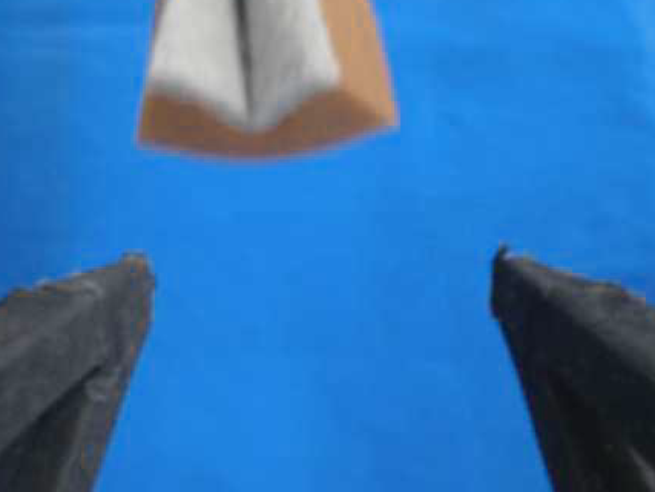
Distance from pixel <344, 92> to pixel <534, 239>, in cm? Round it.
21
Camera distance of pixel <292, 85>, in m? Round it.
0.16
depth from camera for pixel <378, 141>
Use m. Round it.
0.37
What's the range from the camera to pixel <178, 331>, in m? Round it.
0.35
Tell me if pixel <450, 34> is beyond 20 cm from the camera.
Yes
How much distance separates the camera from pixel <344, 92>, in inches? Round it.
6
